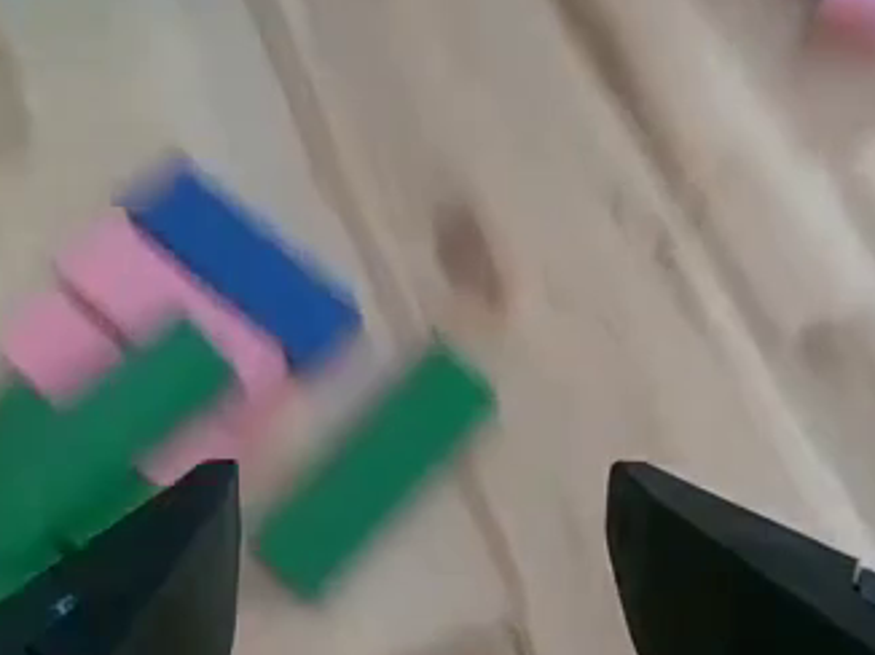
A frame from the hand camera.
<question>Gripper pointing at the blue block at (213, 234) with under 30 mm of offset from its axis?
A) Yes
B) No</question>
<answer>B</answer>
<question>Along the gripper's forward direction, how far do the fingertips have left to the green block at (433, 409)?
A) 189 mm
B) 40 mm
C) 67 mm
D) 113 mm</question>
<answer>D</answer>
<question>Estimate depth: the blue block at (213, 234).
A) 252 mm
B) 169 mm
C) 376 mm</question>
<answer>A</answer>
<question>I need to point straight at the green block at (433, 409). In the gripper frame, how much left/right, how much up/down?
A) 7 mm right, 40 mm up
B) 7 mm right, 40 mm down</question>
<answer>B</answer>
